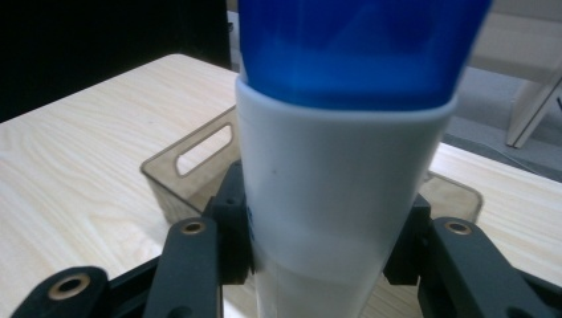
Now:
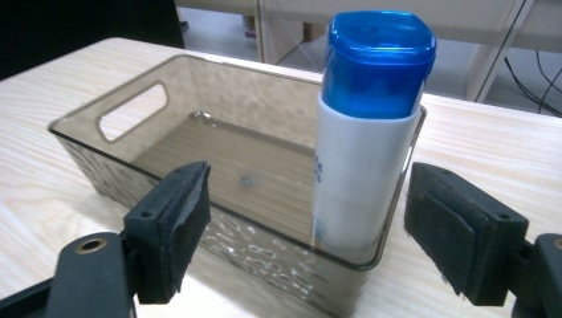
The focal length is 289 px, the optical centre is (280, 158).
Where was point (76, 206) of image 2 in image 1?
[147, 230]
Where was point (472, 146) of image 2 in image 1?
[520, 221]
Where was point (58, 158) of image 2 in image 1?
[131, 178]
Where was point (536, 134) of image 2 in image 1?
out of view
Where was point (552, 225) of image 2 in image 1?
out of view
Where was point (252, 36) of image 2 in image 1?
hidden
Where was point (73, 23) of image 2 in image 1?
[134, 25]
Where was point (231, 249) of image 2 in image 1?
hidden
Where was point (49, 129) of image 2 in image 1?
[140, 169]
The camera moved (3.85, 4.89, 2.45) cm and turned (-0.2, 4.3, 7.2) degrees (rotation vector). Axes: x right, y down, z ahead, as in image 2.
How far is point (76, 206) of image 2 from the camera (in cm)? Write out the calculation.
Same point in image 1: (147, 230)
Lens distortion: small
Without the rotation = (147, 230) rotated by (0.2, -4.3, -7.2) degrees = (131, 250)
Parallax in x = 131 - 76 = 55 px
Pixels from centre = 131 - 280 = -149 px
Depth = (focal length × move right - pixels from centre × move ahead) / parallax = (289 × 3.85 - (-149) × 2.45) / 55 = (1112.65 - (-365.05)) / 55 = 1477.7 / 55 = 26.9 cm
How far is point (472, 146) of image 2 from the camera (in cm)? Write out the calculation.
Same point in image 1: (520, 221)
Lens distortion: small
Without the rotation = (520, 221) rotated by (0.2, -4.3, -7.2) degrees = (491, 189)
Parallax in y = 189 - 146 = 43 px
Pixels from centre = 189 - 158 = 31 px
Depth = (focal length × move down - pixels from centre × move ahead) / parallax = (289 × 4.89 - 31 × 2.45) / 43 = (1413.21 - 75.95) / 43 = 1337.26 / 43 = 31.1 cm
